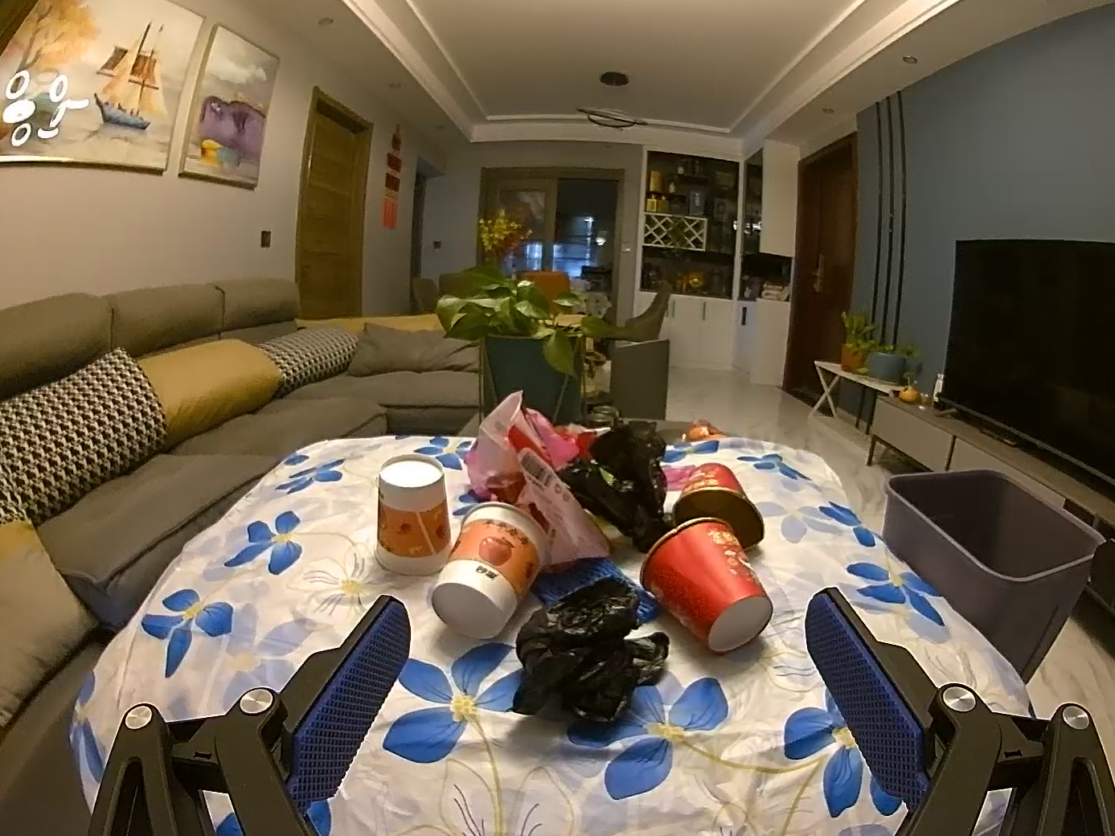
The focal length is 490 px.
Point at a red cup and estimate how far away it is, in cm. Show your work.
Pixel: (696, 570)
Edge pixels: (677, 618), (744, 552)
Size in pixels = sqrt((744 - 677)^2 + (618 - 552)^2) = 94 px
Physical size ≈ 6.5 cm
Depth = focal length * physical size / size in pixels = 490 * 6.5 / 94 = 33.9 cm
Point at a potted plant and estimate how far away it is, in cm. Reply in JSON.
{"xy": [857, 345], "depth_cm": 264.9}
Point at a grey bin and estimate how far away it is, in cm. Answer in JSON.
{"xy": [1005, 555], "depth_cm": 48.5}
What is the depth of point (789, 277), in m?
4.337
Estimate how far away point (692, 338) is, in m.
5.037
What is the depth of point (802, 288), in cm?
414.8
